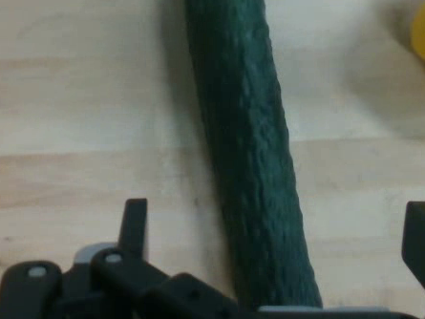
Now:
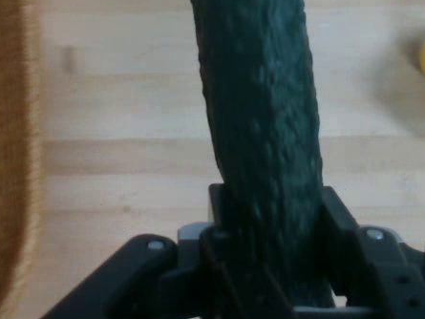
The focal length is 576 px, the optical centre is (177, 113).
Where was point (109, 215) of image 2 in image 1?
out of view
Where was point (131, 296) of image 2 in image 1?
on the gripper
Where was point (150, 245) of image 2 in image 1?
on the gripper
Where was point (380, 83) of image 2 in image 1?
[355, 67]
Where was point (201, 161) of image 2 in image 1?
[111, 185]
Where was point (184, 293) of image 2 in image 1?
moved
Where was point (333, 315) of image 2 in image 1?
on the gripper
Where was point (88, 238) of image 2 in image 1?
out of view
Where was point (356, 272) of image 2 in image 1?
on the gripper
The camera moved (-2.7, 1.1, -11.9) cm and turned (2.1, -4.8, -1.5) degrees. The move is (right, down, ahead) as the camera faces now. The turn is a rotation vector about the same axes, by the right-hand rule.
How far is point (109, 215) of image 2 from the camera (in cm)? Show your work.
Same point in image 1: out of view, so can't triangulate
Depth by eye ≈ 38.9 cm
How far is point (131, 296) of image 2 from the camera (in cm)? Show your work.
Same point in image 1: it moves with the camera, so can't triangulate
Depth by eye ≈ 11.6 cm
